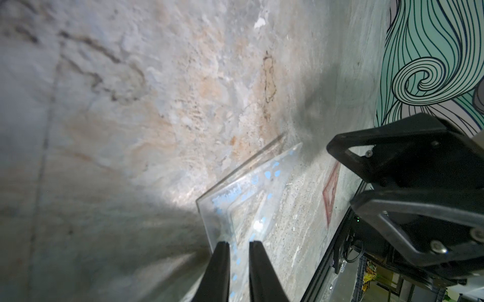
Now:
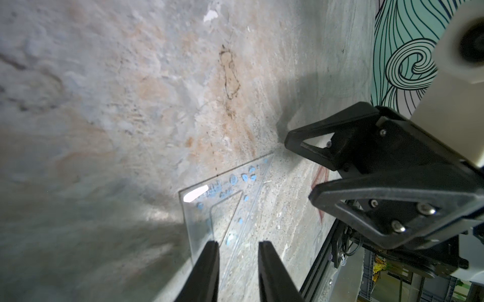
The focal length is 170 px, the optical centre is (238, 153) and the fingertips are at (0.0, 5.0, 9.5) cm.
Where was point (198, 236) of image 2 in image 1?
[231, 230]
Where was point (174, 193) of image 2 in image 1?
[217, 188]
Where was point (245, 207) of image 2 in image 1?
[269, 207]
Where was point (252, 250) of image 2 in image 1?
[271, 249]
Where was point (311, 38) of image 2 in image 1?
[334, 50]
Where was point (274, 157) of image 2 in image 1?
[296, 161]
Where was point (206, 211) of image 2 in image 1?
[239, 207]
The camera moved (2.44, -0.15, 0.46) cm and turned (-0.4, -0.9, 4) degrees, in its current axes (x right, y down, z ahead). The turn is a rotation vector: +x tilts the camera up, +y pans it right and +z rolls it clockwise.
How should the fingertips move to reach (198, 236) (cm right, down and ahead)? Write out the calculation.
Same point in image 1: (231, 230)
Lens distortion: small
With the camera's turn undone = (231, 230) rotated by (0.4, 0.9, -4) degrees = (239, 229)
Parallax in x = 239 - 198 = 41 px
Pixels from centre = 239 - 238 = 1 px
Depth = (focal length * move right - pixels from centre * move ahead) / parallax = (170 * 2.44 - 1 * 0.46) / 41 = (414.8 - 0.46) / 41 = 414.34 / 41 = 10.1 cm
Right of the camera: about -2.4 cm
Down from the camera: about 4.6 cm
From the fingertips = (right, down, depth) - fingertips = (-2.4, 4.6, 10.1) - (0.0, 5.0, 9.5) = (-2.4, -0.4, 0.6) cm
Is that point where the fingertips would close? maybe
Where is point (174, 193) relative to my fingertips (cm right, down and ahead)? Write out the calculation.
Same point in image 1: (217, 188)
Lens distortion: small
With the camera's turn undone = (217, 188) rotated by (0.4, 0.9, -4) degrees = (222, 188)
Parallax in x = 222 - 174 = 48 px
Pixels from centre = 222 - 238 = -16 px
Depth = (focal length * move right - pixels from centre * move ahead) / parallax = (170 * 2.44 - (-16) * 0.46) / 48 = (414.8 - (-7.36)) / 48 = 422.16 / 48 = 8.8 cm
Right of the camera: about -3.3 cm
Down from the camera: about 1.9 cm
From the fingertips = (right, down, depth) - fingertips = (-3.3, 1.9, 8.8) - (0.0, 5.0, 9.5) = (-3.3, -3.1, -0.7) cm
Is that point where the fingertips would close? no
